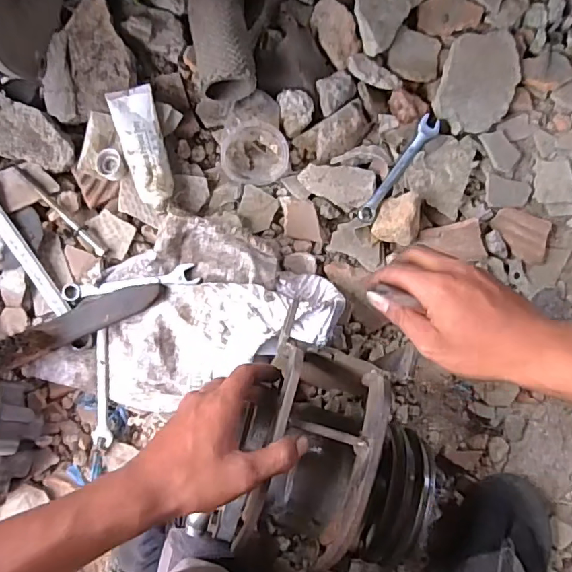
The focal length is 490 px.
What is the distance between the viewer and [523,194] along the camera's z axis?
58.1 centimetres

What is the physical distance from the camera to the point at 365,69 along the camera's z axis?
544 mm

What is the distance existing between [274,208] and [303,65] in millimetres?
151

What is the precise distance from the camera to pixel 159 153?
502 millimetres

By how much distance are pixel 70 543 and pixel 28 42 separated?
0.287m

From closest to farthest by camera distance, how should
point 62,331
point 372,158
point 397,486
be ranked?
point 397,486 < point 62,331 < point 372,158

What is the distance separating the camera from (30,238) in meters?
0.502

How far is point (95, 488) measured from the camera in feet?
0.997

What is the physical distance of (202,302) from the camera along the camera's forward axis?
482 millimetres

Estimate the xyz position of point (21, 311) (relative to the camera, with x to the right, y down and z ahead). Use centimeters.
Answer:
(-27.9, 2.8, 50.1)

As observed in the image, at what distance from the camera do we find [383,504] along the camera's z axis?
41.9 centimetres

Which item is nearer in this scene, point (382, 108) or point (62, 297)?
point (62, 297)

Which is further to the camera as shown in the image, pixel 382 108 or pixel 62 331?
pixel 382 108

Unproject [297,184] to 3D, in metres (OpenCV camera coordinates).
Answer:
(0.012, -0.111, 0.549)

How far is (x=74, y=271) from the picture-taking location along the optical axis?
51.4 cm

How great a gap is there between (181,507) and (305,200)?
341 millimetres

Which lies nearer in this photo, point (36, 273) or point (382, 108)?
point (36, 273)

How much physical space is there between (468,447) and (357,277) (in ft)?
0.745

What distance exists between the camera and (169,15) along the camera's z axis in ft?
1.709

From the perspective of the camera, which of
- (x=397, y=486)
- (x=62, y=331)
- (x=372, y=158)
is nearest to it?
(x=397, y=486)

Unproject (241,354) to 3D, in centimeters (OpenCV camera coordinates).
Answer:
(-4.6, 6.9, 48.7)

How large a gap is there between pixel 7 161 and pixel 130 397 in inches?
10.99

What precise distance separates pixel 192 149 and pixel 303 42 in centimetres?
16.3
